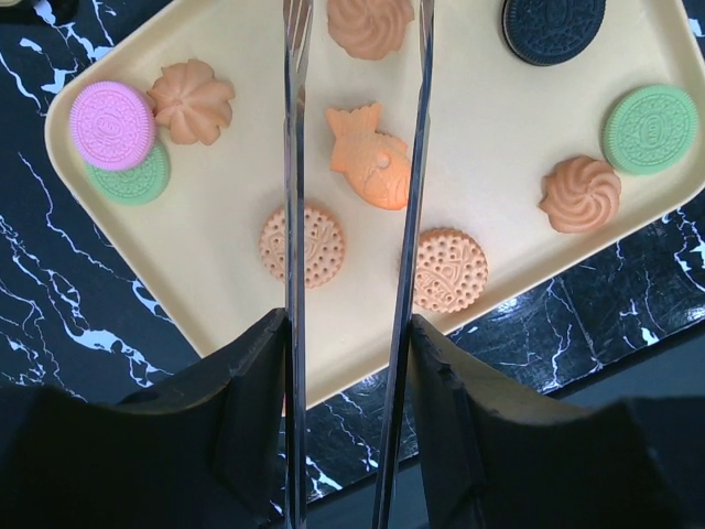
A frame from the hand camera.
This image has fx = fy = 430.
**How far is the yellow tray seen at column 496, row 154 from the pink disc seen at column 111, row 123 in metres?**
0.201

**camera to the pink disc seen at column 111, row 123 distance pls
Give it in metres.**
0.216

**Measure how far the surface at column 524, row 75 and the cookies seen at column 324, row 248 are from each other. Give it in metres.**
0.138

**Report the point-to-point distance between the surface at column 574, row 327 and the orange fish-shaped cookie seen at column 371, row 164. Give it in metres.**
0.160

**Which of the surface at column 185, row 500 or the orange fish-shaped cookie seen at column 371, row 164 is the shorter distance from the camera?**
surface at column 185, row 500

